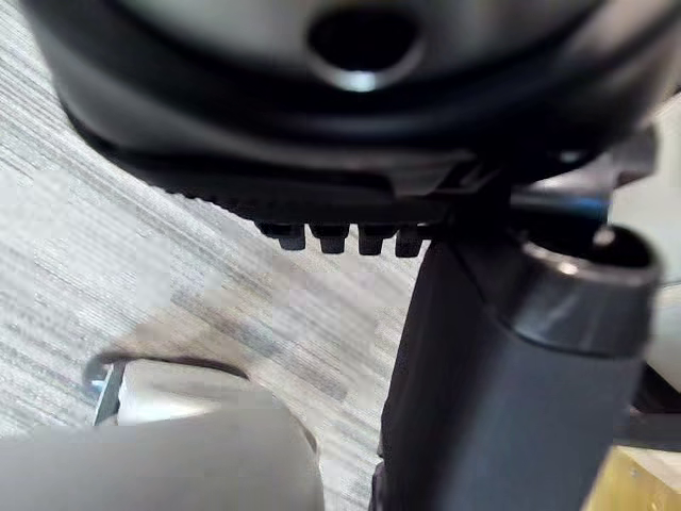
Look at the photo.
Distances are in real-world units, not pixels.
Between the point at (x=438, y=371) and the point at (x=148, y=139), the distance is 5.9 cm.
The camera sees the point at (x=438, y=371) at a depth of 5.1 cm.
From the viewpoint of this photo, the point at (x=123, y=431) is 11.6 cm away.
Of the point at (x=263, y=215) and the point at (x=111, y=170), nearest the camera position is the point at (x=263, y=215).
